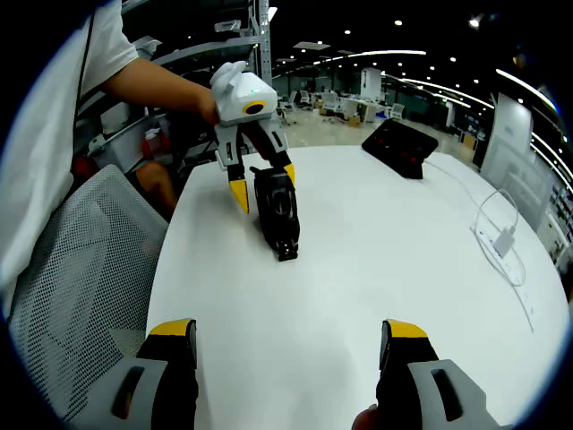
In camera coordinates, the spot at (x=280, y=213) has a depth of 22.9 cm.
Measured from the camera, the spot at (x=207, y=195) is 37.0 cm away.
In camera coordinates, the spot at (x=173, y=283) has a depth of 21.1 cm.
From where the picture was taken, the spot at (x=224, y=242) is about 26.8 cm away.
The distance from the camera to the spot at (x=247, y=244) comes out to 26.4 cm.
